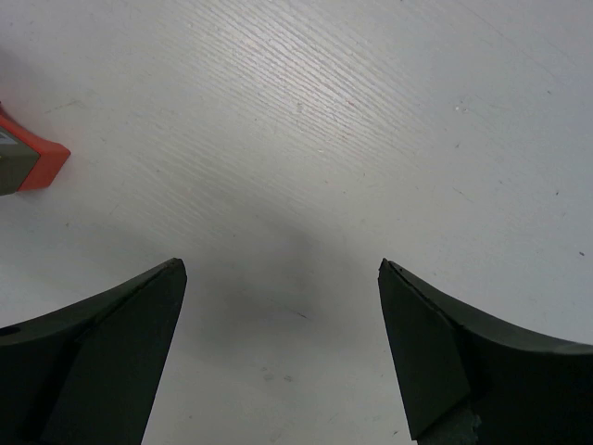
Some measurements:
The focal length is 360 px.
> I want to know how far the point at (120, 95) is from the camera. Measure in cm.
I'd estimate 22.5 cm.
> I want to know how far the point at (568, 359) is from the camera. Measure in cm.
I'd estimate 4.7 cm.
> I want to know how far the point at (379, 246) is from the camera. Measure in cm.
I'd estimate 25.5 cm.
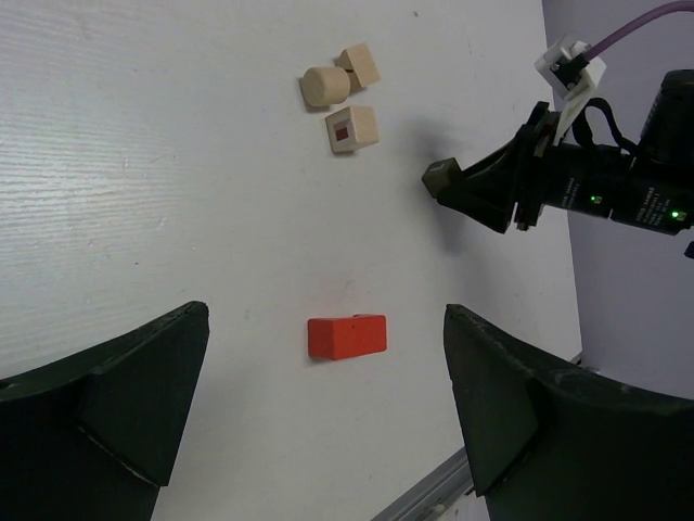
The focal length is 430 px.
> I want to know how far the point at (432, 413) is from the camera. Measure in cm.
I'd estimate 43.7 cm.
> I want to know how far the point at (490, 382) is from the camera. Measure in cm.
I'd estimate 10.3 cm.
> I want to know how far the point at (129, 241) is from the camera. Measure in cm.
I'd estimate 24.8 cm.
